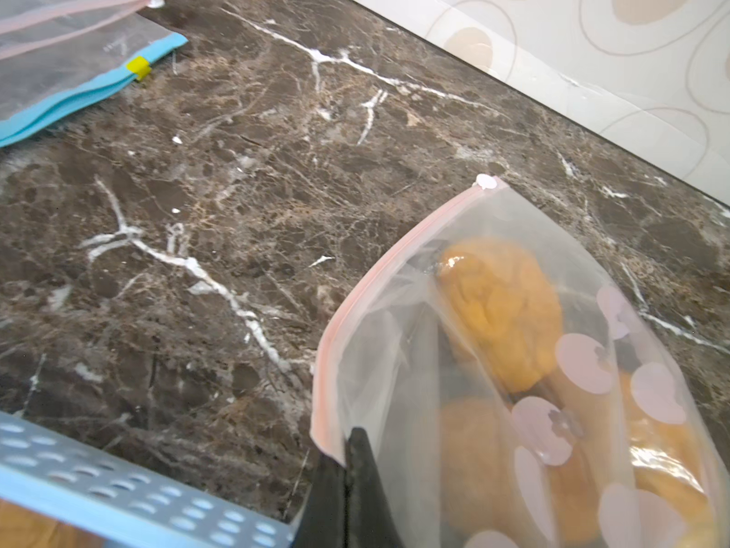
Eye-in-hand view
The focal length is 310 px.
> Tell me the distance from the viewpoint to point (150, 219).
190 mm
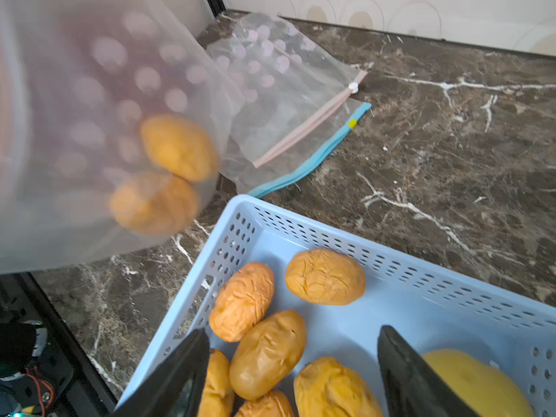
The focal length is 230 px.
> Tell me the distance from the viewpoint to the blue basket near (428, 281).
218 mm
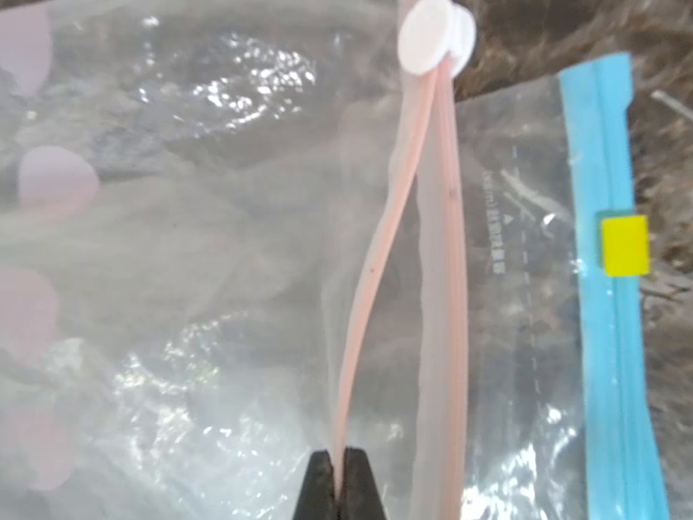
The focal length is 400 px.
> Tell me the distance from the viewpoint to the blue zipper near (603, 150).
111 mm
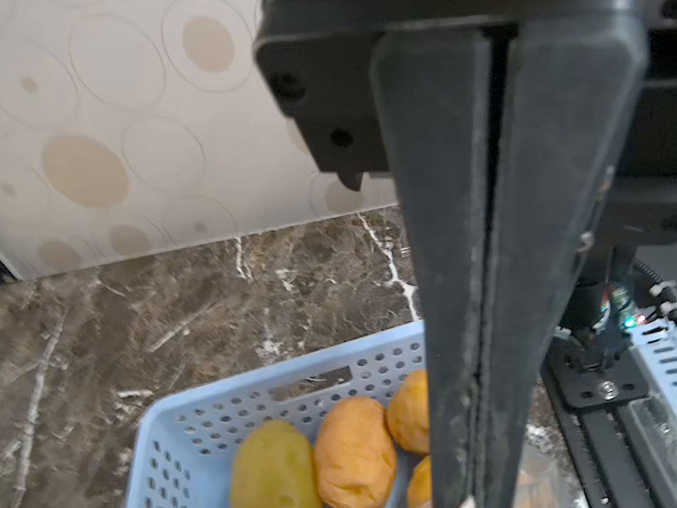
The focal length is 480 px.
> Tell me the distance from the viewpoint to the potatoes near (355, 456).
343 mm
